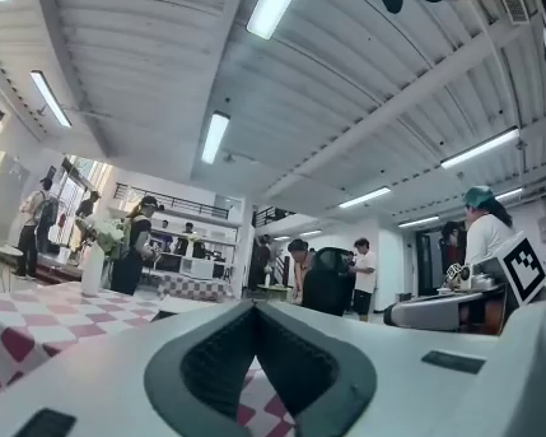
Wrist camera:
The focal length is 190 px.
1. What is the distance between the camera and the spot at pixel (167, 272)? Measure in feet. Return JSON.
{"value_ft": 7.8}
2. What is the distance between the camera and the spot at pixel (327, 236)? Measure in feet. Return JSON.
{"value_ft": 17.1}
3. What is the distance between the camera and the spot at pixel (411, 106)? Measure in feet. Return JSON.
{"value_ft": 5.7}
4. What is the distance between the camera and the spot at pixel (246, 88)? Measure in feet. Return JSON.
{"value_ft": 6.4}
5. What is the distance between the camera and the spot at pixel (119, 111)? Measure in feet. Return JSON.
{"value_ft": 7.2}
